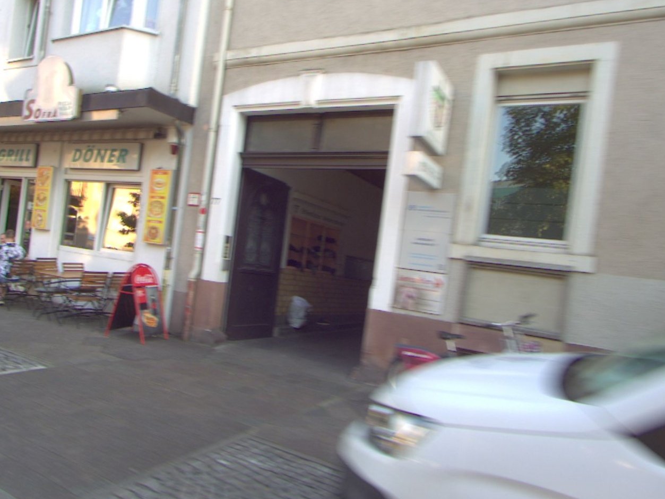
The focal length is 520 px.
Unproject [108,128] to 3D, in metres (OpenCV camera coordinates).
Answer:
(-4.12, -2.12, 9.33)

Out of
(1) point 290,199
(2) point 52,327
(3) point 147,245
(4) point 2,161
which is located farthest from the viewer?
(4) point 2,161

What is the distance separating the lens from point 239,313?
331 inches

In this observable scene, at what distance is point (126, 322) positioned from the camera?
778cm

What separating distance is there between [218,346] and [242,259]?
144 centimetres

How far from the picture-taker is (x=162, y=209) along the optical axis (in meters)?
8.49

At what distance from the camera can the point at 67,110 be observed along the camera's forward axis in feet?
27.1

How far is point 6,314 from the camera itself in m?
8.39

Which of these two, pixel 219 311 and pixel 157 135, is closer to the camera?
pixel 219 311

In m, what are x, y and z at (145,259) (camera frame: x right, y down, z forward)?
(-3.22, 0.16, 8.71)

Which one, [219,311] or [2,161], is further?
[2,161]

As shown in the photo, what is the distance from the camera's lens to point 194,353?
722cm

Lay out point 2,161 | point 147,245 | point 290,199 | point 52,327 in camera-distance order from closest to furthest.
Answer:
1. point 52,327
2. point 147,245
3. point 290,199
4. point 2,161

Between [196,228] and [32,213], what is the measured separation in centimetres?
421

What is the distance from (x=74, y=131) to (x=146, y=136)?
236 centimetres

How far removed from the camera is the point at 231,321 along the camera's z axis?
8.28 m

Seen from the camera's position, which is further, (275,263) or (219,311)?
(275,263)

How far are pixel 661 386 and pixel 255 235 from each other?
7387 millimetres

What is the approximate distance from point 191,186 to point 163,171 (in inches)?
24.4

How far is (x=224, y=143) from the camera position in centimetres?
806

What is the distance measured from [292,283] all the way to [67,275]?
410cm

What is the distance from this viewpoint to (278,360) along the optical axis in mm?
7355

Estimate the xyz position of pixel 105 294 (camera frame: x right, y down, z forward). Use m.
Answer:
(-4.12, 0.78, 9.13)
